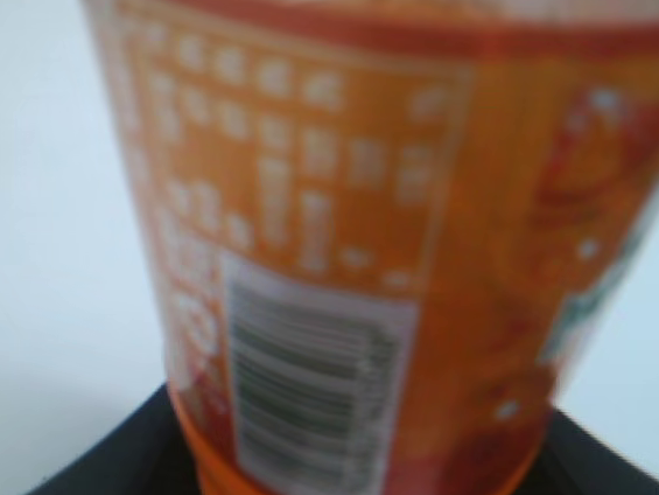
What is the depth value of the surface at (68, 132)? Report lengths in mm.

261mm

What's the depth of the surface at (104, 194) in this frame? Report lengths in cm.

23.9cm

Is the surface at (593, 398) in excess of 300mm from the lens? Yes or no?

no

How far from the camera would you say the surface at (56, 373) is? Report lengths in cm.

18.3cm

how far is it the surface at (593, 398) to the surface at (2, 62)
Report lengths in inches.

11.9in

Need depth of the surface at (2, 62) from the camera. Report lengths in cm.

28.6cm

